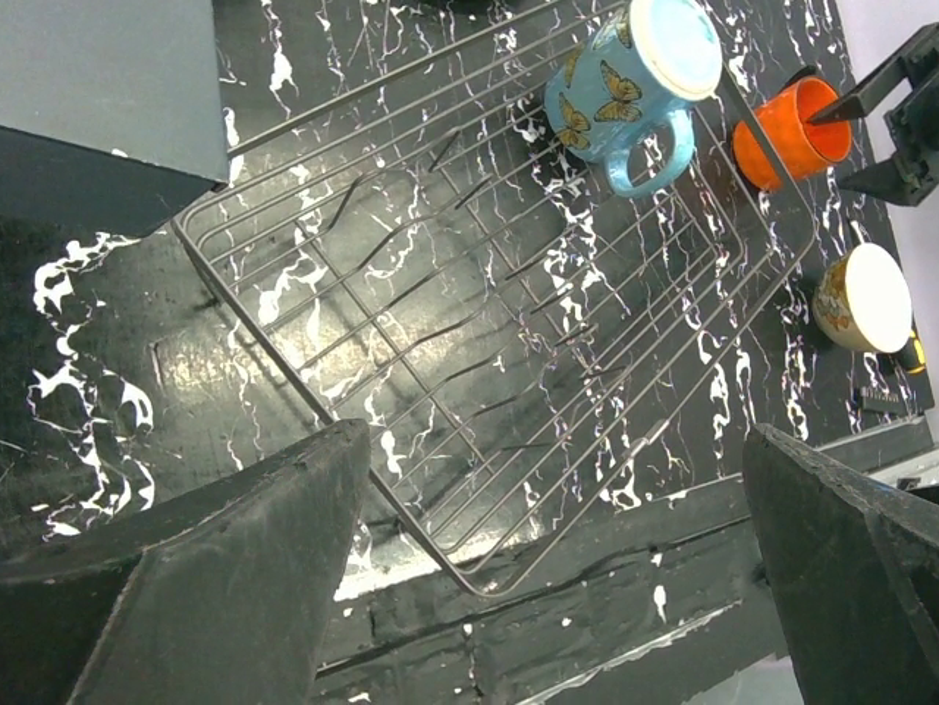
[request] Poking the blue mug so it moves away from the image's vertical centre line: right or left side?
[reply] left
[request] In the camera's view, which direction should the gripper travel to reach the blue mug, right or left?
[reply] right
